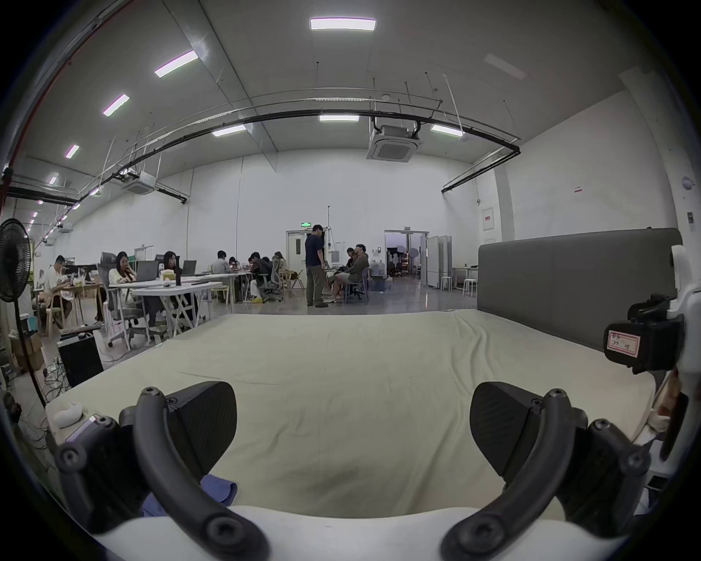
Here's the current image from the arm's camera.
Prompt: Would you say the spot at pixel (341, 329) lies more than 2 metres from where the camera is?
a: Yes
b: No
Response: b

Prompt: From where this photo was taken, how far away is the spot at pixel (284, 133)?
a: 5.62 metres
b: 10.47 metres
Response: a

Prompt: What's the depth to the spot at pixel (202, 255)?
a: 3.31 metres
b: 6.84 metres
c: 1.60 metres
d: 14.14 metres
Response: b

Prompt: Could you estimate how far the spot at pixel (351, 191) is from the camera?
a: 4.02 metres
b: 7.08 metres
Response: b

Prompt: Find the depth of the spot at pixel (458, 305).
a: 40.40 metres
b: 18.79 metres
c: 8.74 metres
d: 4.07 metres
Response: d

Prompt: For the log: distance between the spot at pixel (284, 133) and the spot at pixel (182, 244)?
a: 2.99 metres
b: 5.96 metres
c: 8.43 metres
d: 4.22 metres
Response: b

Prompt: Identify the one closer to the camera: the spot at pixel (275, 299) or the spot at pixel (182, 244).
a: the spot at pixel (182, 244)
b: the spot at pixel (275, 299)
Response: b

